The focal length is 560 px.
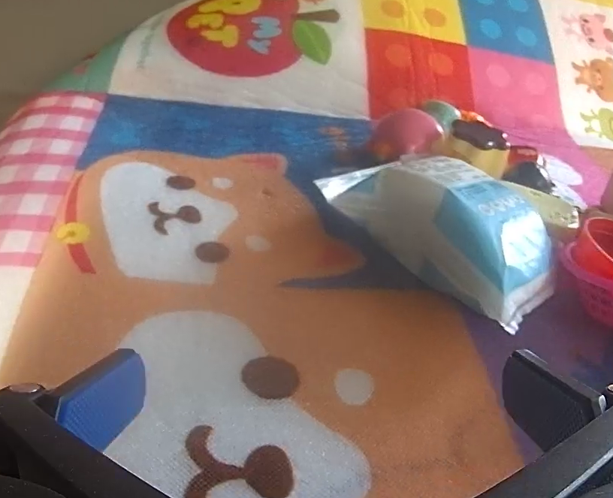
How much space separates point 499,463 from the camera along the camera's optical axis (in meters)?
0.195

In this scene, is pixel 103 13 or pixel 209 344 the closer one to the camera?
pixel 209 344

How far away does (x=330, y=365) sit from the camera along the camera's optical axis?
0.227m

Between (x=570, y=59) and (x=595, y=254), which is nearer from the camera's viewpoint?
(x=595, y=254)

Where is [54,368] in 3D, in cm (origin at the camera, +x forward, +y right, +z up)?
(19.7, -9.6, -4.7)

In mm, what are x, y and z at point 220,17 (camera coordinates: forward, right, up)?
(441, -73, 194)

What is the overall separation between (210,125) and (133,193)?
0.340 feet

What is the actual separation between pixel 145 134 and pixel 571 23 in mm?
447

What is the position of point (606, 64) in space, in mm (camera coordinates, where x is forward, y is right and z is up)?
(509, 316, 191)

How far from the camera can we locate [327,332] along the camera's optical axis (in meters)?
0.241

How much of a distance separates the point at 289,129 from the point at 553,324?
226mm

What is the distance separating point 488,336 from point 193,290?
137mm

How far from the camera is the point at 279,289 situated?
0.259m

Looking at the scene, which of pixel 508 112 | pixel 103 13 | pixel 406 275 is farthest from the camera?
pixel 103 13

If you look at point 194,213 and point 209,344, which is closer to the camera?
point 209,344

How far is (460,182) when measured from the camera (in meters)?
0.267

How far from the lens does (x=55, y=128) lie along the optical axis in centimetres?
33.6

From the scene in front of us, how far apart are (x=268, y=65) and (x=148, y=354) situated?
281 millimetres

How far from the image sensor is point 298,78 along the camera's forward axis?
0.425 m

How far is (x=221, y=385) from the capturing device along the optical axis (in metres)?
0.208

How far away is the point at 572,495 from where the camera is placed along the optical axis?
68 millimetres

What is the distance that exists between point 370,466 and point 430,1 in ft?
1.433

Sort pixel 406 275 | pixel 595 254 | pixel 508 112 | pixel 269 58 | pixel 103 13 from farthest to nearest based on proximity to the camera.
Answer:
pixel 103 13 → pixel 508 112 → pixel 269 58 → pixel 406 275 → pixel 595 254
